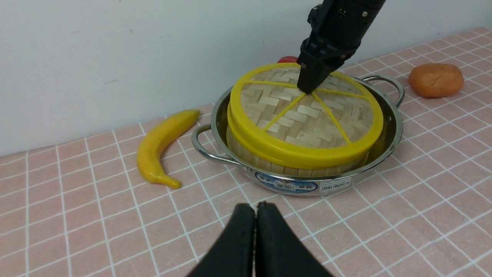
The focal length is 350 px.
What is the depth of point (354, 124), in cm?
45.8
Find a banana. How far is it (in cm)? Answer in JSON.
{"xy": [163, 135], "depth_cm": 56.2}
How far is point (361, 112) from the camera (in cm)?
47.4
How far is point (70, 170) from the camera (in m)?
0.549
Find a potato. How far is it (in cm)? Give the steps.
Position in the image: (436, 80)
Edges: (436, 63), (436, 97)
Size in the image = 97 - 63 = 34 px
Actual size ~ 6.2 cm
Distance = focal length * actual size / size in the image = 350 * 6.2 / 34 = 63.8 cm
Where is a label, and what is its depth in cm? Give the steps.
Position in the image: (286, 186)
Edges: (258, 179), (314, 190)
Size in the image = sqrt((314 - 258)**2 + (190 - 179)**2) = 57 px
Actual size ~ 7.3 cm
Distance = focal length * actual size / size in the image = 350 * 7.3 / 57 = 44.8 cm
